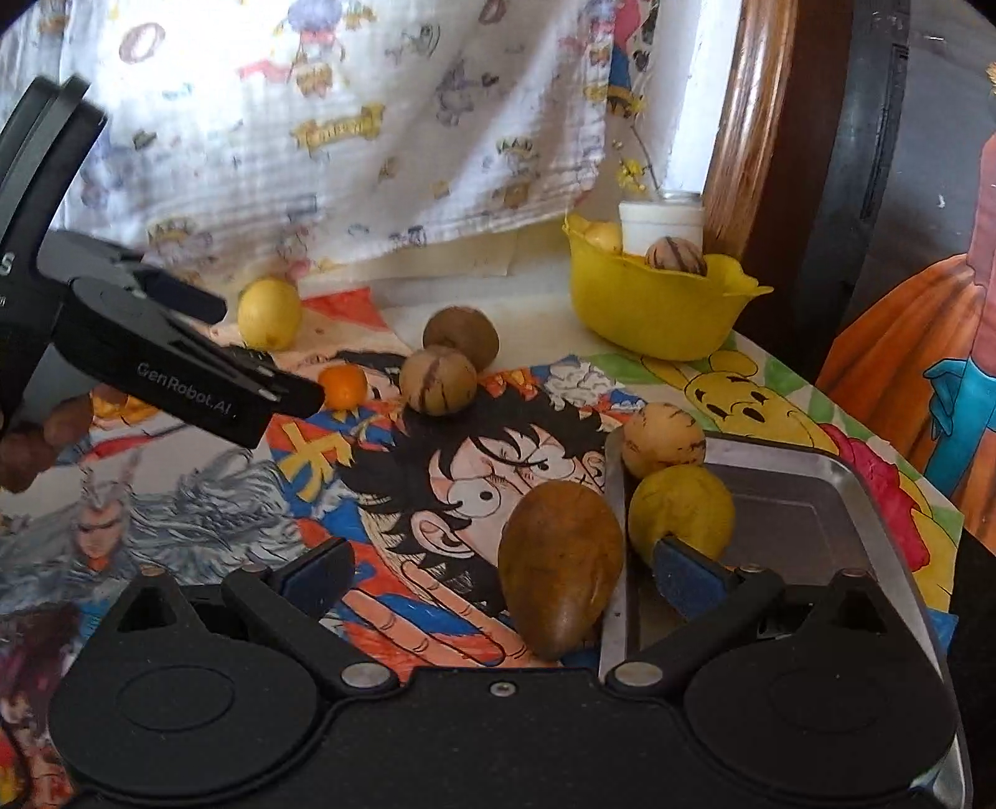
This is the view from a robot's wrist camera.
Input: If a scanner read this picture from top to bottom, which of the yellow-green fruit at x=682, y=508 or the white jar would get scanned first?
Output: the white jar
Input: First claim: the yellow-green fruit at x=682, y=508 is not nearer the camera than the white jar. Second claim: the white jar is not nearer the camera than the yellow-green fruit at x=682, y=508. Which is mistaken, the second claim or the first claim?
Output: the first claim
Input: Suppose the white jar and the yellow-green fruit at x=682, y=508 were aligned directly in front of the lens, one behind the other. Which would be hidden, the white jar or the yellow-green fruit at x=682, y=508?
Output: the white jar
